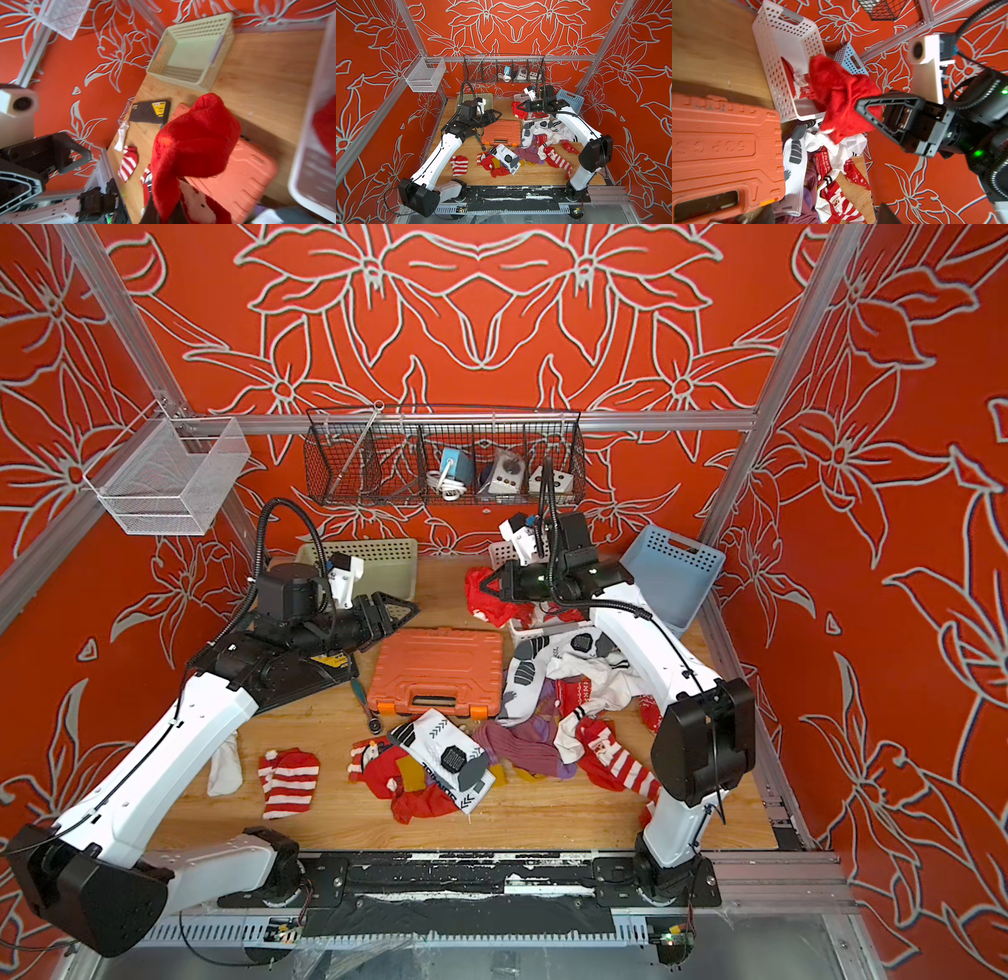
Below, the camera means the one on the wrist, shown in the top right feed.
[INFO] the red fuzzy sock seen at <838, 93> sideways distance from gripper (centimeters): 1.9 right
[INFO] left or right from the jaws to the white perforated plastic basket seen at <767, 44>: left
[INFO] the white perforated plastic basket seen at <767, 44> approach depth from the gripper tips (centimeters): 38.1
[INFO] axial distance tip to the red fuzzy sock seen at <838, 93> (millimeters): 142
